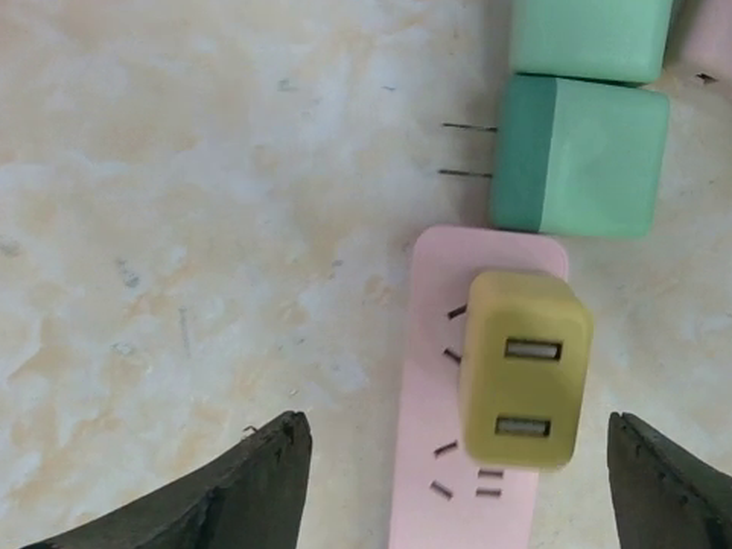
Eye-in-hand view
Picture a shutter sliding up over the image from the bottom. Which gets covered first: the plug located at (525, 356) or the green charger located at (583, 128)?

the plug

Say someone nudges the plug straight toward the middle of the picture. Would it slide left or right?

left

If this photo were flipped horizontally, which side would the plug be on, right or left?

left

